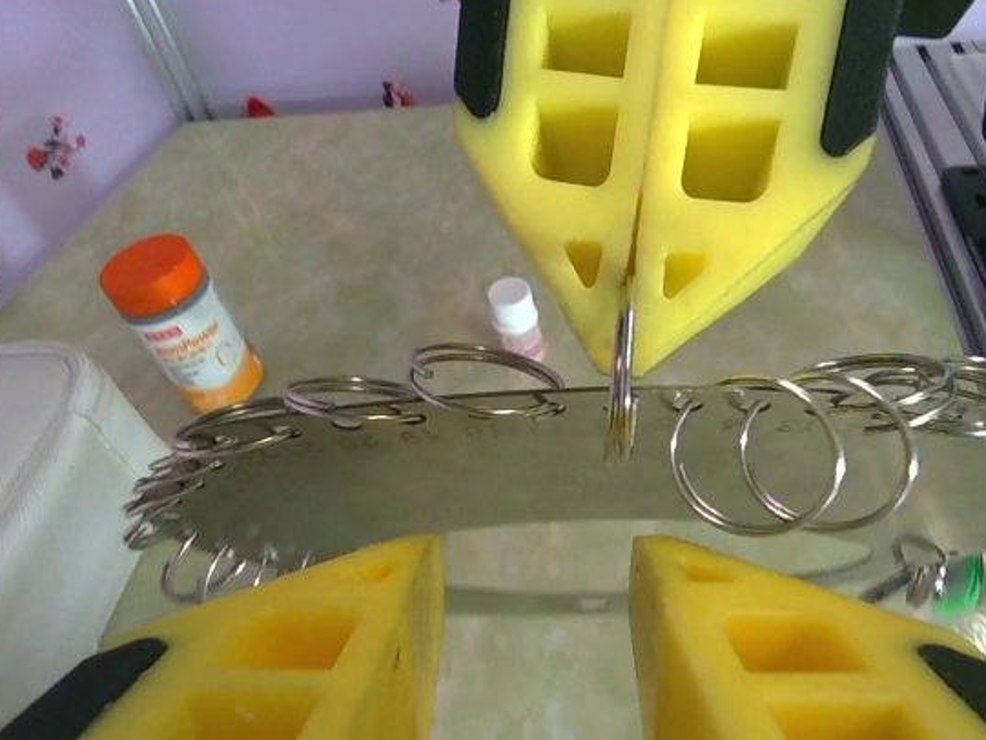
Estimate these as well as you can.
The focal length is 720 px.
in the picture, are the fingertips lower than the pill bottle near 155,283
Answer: Yes.
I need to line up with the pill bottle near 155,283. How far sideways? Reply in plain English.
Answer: With respect to the gripper tips, the lateral displacement of the pill bottle near 155,283 is 20.7 cm left.
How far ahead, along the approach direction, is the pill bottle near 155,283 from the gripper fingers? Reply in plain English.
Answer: Looking down the gripper's axis, the fingertips are behind the pill bottle near 155,283 by 26.8 cm.
